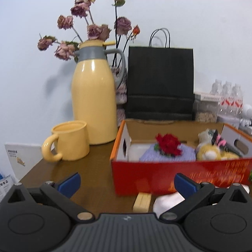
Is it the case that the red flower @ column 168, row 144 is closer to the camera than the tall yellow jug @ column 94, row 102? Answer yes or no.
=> yes
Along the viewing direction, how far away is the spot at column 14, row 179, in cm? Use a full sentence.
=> From where the picture was taken, the spot at column 14, row 179 is about 93.6 centimeters away.
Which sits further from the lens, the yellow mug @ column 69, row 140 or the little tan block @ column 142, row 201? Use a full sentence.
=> For the little tan block @ column 142, row 201 versus the yellow mug @ column 69, row 140, the deeper object is the yellow mug.
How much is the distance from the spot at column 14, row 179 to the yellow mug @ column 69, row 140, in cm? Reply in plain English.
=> Straight-line distance, the spot at column 14, row 179 to the yellow mug @ column 69, row 140: 114.8 centimeters.
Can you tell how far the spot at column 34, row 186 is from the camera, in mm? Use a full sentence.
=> From where the picture was taken, the spot at column 34, row 186 is about 232 millimeters away.
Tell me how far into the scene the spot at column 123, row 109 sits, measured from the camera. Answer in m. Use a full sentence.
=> Seen from the camera, the spot at column 123, row 109 lies at a depth of 0.580 meters.
